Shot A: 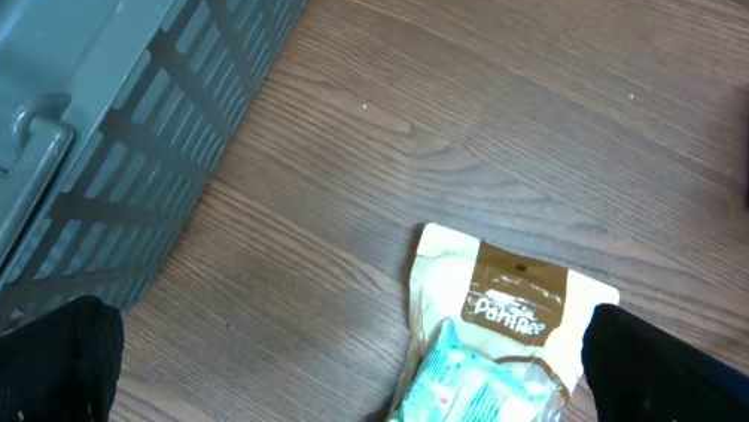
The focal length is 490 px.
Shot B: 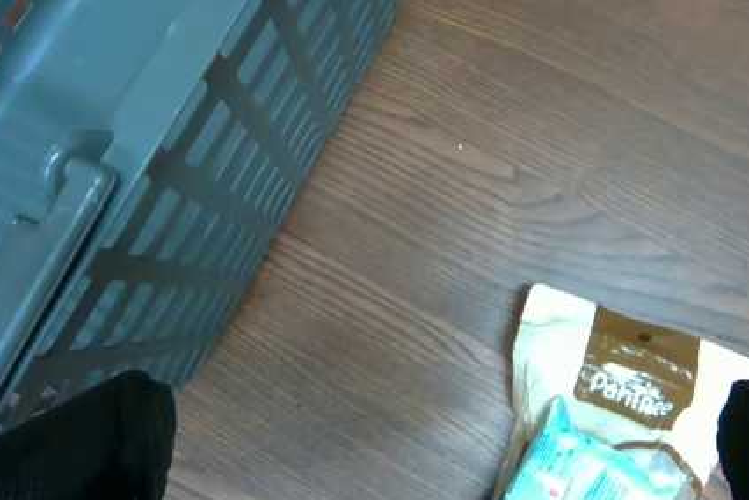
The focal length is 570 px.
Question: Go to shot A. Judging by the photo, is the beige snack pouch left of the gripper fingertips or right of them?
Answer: right

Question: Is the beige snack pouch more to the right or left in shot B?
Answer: right

